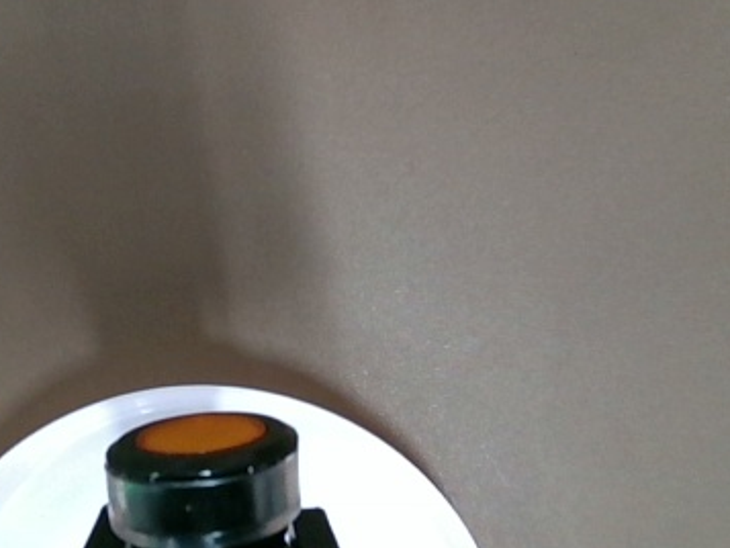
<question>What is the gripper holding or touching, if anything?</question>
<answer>No gripper fingers are visible, so nothing can be seen being held or touched.</answer>
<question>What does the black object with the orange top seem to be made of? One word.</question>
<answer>Plastic</answer>
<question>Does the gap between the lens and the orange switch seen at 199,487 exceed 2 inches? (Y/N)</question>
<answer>Y</answer>
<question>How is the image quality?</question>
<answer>Grainy and slightly blurry</answer>
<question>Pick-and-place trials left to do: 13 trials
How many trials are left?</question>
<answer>13 trials</answer>
